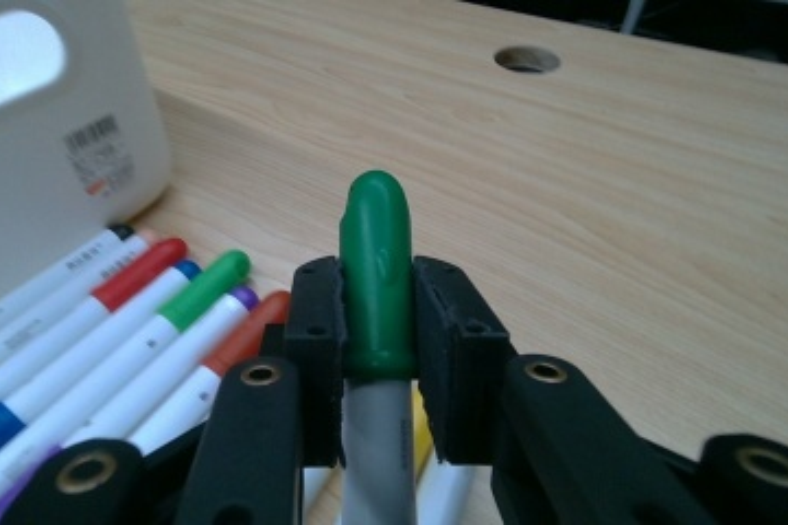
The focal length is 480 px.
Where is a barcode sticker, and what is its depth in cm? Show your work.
Position in the image: (101, 154)
Edges: (86, 126), (117, 193)
Apparent span = √((117 - 86)² + (193 - 126)²) = 74 px
True span ≈ 3.5 cm
Depth = focal length × true span / apparent span = 480 × 3.5 / 74 = 22.7 cm
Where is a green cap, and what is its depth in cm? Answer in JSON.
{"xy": [375, 274], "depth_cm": 9.6}
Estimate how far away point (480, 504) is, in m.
0.16
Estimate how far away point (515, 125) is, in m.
0.30
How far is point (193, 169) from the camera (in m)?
0.29
